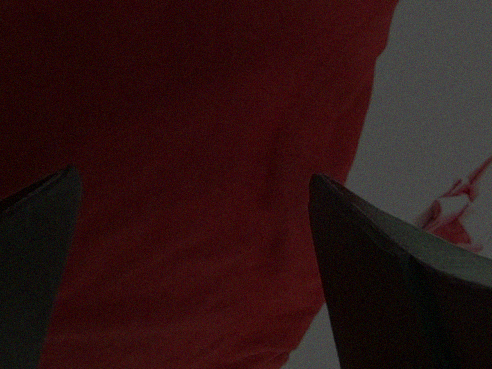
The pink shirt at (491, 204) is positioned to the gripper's right.
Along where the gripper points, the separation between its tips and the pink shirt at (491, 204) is 5.4 inches.
